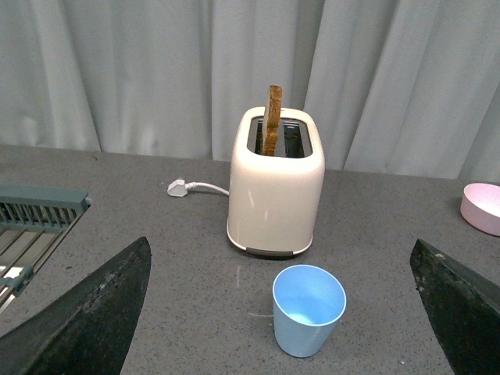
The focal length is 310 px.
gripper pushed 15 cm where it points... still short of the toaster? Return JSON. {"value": true}
